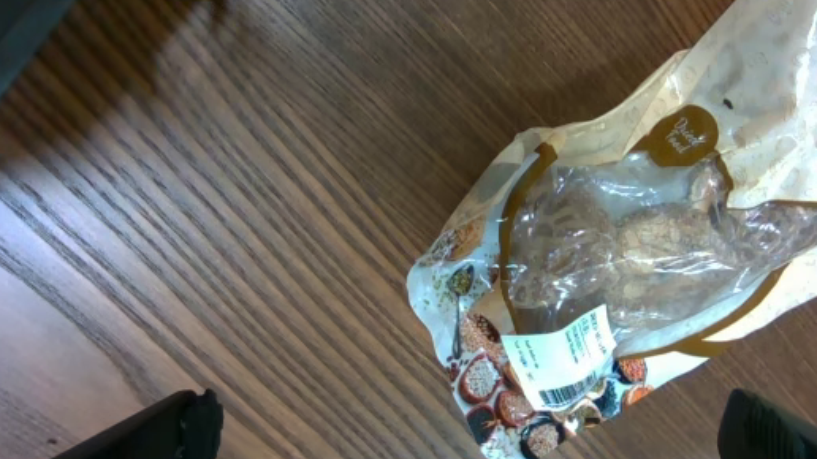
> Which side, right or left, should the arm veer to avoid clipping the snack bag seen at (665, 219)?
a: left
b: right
a
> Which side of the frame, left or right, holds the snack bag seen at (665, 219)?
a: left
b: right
b
